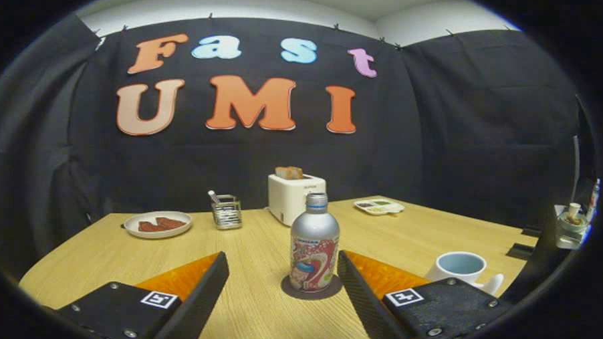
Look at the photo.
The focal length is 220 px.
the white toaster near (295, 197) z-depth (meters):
0.55
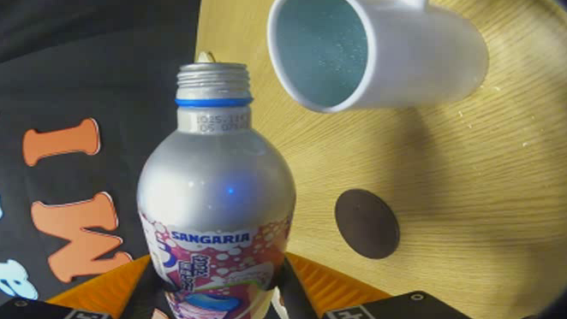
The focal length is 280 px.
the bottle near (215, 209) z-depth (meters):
0.09
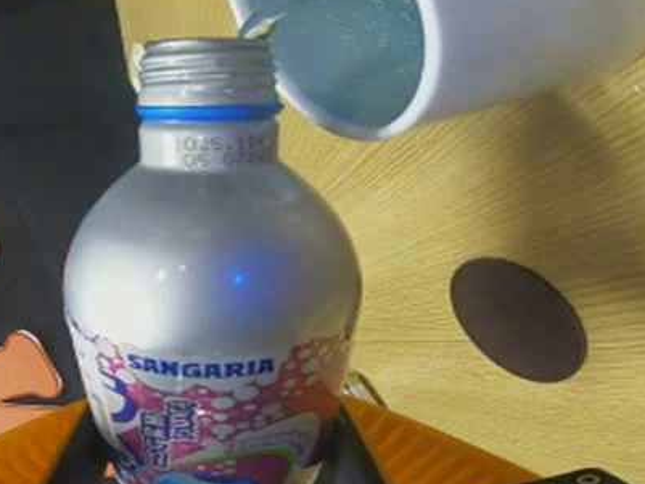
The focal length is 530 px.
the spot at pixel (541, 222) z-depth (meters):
0.19
